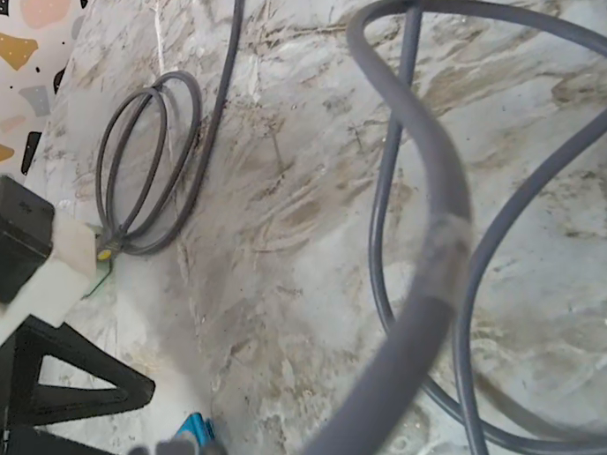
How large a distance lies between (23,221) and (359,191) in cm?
15.6

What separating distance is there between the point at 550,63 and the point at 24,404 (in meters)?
0.244

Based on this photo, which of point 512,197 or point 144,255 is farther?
point 144,255

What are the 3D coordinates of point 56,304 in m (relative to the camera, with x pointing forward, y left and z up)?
(0.201, 0.087, -0.026)

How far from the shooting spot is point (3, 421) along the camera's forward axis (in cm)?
22.4

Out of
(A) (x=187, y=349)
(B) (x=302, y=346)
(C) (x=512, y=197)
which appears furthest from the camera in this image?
(A) (x=187, y=349)

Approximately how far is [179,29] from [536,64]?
0.960ft

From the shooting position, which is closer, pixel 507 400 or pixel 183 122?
pixel 507 400

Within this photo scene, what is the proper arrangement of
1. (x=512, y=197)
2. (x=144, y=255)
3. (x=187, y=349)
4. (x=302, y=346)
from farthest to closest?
(x=144, y=255) > (x=187, y=349) > (x=302, y=346) > (x=512, y=197)

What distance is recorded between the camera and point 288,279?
1.012 ft

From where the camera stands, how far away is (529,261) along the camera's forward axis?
0.230 meters

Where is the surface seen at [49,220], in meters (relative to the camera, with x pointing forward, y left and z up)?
(0.202, 0.092, 0.002)

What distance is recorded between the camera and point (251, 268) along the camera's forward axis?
0.329 metres

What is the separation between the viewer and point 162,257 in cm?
39.6

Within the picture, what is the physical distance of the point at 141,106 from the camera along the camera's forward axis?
1.519 feet

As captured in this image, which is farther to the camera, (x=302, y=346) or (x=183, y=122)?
(x=183, y=122)

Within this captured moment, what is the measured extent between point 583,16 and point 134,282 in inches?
11.97

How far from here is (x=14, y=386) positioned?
9.29 inches

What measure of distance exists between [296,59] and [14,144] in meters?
0.505

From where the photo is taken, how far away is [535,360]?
22.3 centimetres

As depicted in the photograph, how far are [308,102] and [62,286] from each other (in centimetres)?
17.5

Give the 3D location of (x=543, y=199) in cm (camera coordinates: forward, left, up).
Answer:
(23.1, -8.0, 1.1)

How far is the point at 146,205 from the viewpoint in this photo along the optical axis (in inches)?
16.80
